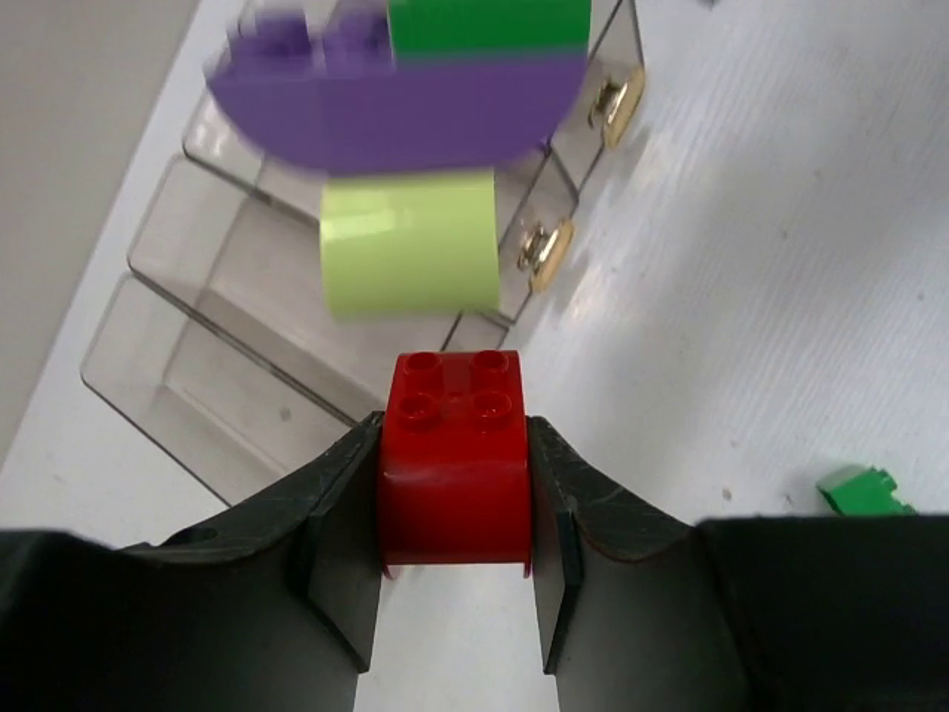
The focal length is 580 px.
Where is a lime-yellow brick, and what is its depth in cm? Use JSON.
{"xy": [408, 241], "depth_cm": 10.0}
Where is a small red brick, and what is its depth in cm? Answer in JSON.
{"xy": [452, 475], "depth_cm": 11.8}
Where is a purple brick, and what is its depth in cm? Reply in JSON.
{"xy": [393, 107], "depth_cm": 9.5}
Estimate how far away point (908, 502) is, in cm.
25.3
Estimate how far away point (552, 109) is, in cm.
9.5
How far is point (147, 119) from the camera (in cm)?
45.3
